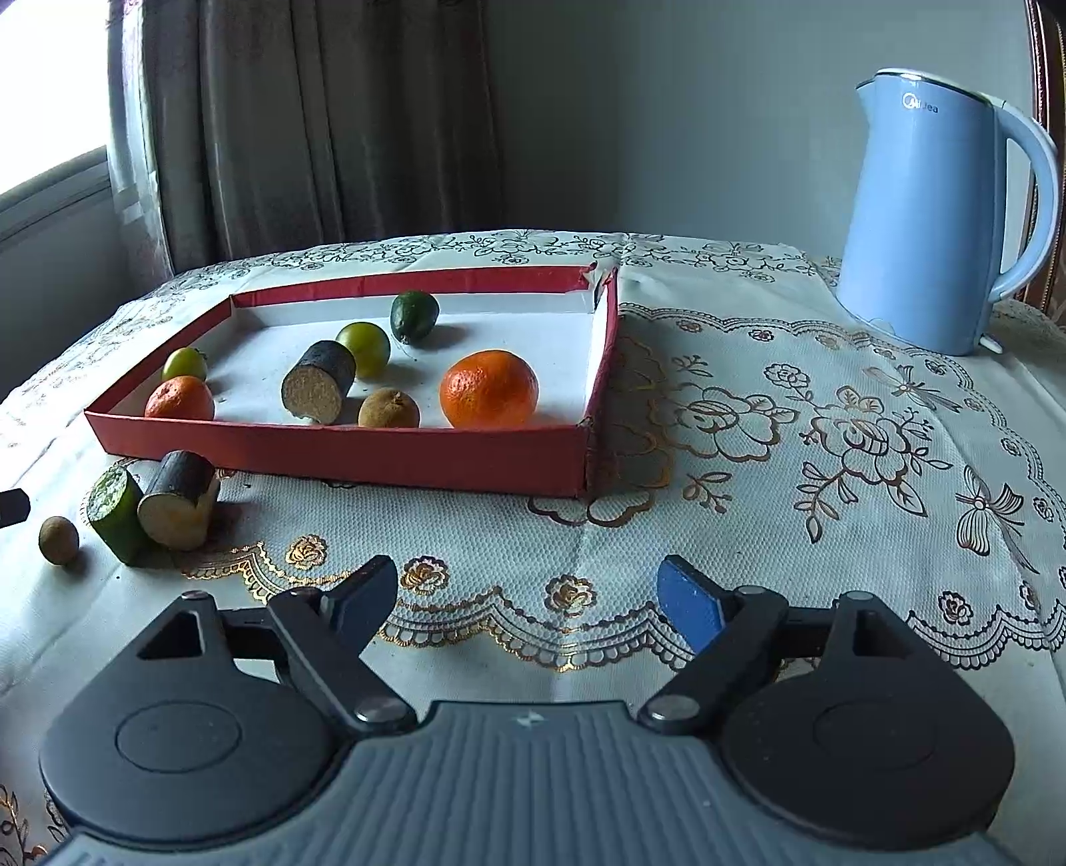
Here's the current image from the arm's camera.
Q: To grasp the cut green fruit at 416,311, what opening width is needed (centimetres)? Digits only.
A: 3.0
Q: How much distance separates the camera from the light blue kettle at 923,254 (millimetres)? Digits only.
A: 275
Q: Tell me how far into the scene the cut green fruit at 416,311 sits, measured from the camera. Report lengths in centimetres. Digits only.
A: 30.4
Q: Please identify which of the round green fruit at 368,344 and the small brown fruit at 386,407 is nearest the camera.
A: small brown fruit
